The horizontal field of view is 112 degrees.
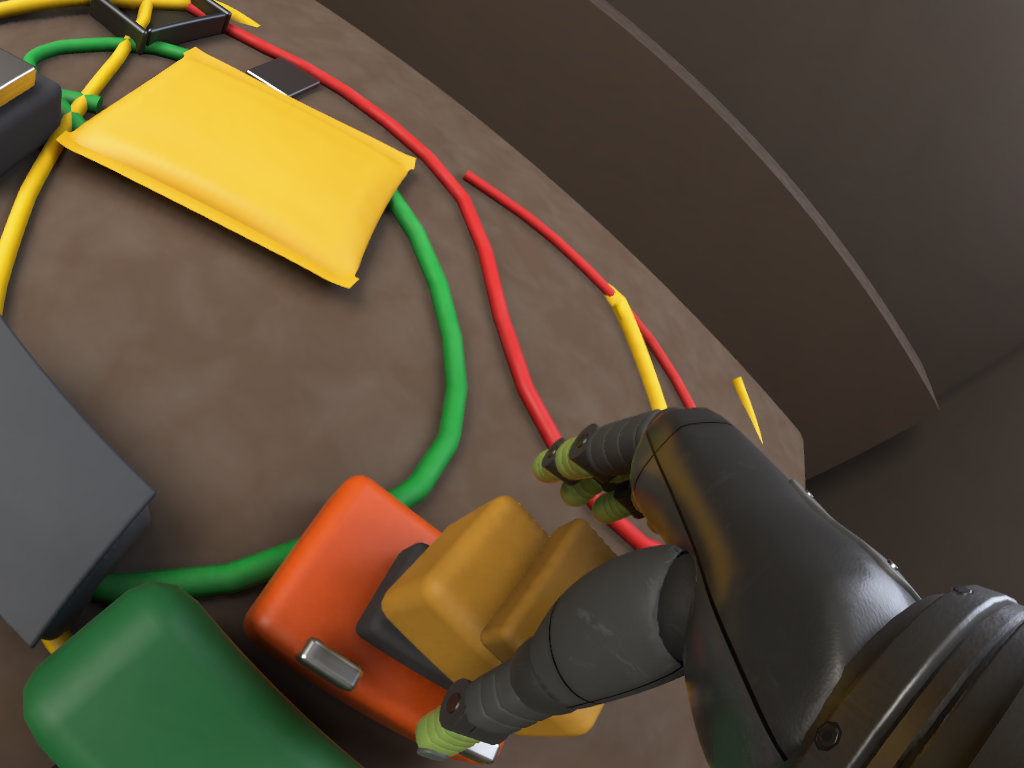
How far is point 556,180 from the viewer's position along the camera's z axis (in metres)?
1.44

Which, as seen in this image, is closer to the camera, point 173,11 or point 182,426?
point 182,426

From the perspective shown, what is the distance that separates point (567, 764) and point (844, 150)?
1744 millimetres

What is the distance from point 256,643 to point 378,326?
0.752ft

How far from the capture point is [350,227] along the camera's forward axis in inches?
14.20

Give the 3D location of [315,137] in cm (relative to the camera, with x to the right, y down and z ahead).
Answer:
(-16.3, -20.4, 37.8)

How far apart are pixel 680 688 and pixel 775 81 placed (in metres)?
1.62

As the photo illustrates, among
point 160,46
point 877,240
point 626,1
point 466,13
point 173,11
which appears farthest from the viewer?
point 877,240

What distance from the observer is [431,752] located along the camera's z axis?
132 mm

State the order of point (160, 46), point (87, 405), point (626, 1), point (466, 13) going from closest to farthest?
point (87, 405)
point (160, 46)
point (466, 13)
point (626, 1)

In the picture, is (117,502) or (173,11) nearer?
(117,502)

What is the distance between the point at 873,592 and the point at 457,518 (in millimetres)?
284

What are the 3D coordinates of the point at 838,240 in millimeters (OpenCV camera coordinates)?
(1040, -457, 1397)

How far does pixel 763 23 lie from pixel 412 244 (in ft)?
4.81

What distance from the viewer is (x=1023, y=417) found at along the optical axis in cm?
120.5

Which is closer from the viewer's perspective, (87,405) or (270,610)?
(270,610)

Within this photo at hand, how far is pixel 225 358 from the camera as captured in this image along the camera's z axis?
0.929 feet

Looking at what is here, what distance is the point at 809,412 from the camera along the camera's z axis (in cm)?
158.2

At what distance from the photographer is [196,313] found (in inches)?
11.16

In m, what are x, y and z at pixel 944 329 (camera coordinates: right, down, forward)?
(1.614, -0.203, 1.473)

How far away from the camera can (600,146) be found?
1.32m

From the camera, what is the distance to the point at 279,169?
0.34m

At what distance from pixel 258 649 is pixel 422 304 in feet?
0.90
